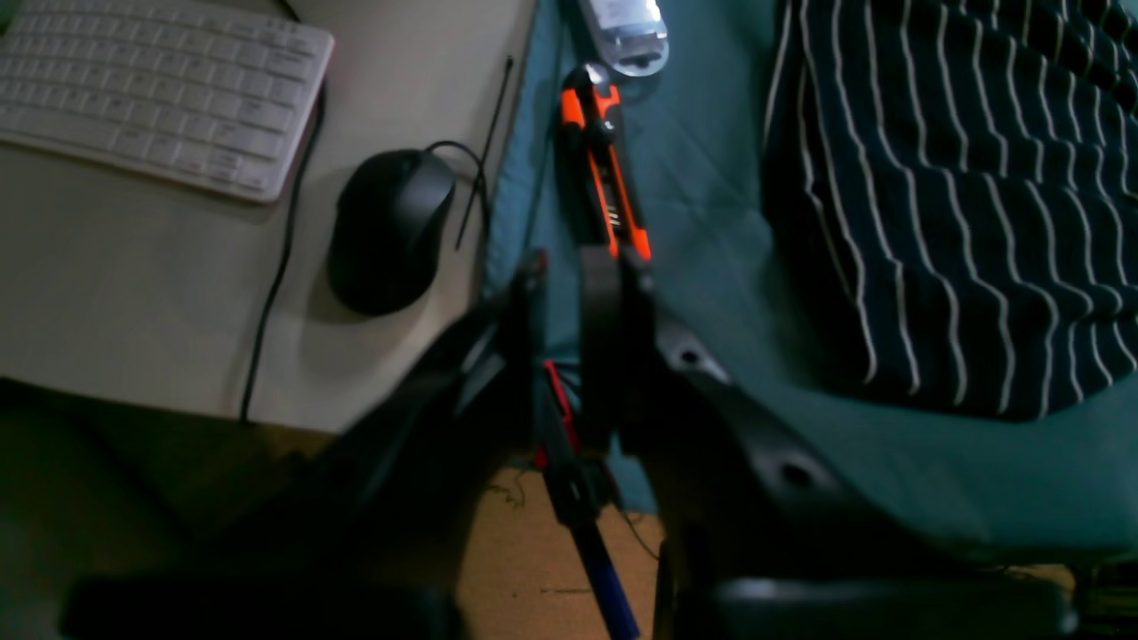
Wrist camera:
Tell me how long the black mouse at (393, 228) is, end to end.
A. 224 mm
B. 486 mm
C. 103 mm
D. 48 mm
C. 103 mm
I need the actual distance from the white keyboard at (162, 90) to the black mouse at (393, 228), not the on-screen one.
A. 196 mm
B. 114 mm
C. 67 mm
A. 196 mm
